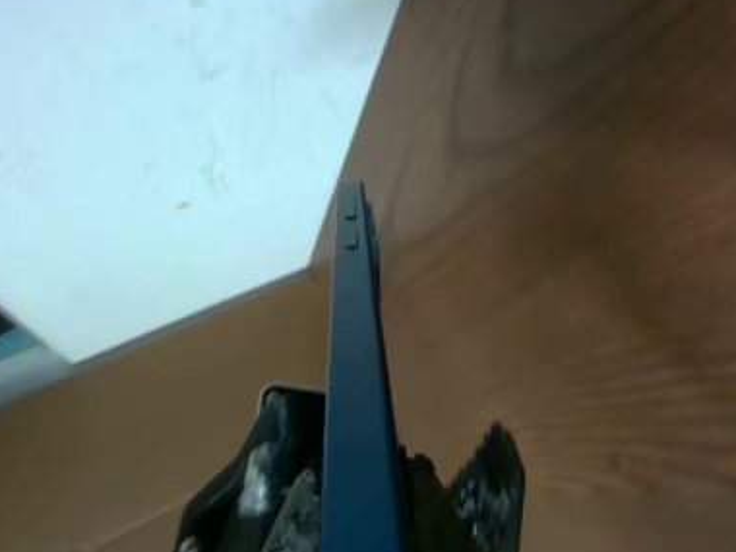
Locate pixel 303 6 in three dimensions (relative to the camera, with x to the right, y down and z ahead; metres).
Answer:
(-0.038, -0.157, 0.368)

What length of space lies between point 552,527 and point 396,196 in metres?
0.306

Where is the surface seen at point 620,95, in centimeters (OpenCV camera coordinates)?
(11.3, -8.1, 28.7)

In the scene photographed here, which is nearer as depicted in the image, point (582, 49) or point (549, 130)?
point (582, 49)

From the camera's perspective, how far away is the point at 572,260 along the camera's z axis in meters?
0.363

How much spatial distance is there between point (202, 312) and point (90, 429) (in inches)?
8.55

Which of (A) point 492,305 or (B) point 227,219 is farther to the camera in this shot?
(B) point 227,219

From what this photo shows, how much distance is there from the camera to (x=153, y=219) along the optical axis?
53.6 cm

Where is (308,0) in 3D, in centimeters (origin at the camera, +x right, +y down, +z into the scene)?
(-3.5, -16.0, 36.7)

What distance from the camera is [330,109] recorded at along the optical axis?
0.497m

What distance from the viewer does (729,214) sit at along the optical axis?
26.1 cm

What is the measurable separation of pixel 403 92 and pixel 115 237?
0.272 metres

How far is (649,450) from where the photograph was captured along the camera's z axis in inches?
14.45

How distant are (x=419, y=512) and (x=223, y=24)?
12.93 inches

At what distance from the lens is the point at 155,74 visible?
0.360 meters

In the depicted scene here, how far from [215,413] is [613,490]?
583 mm

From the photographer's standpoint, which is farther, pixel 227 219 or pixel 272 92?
pixel 227 219

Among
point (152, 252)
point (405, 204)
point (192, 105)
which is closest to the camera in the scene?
point (192, 105)

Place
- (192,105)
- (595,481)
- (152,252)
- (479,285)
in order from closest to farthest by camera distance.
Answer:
(192,105) < (595,481) < (479,285) < (152,252)

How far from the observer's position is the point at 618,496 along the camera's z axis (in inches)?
16.31

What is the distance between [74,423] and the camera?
32.71 inches

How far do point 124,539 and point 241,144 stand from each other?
0.593m

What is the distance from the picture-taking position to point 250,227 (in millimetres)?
648
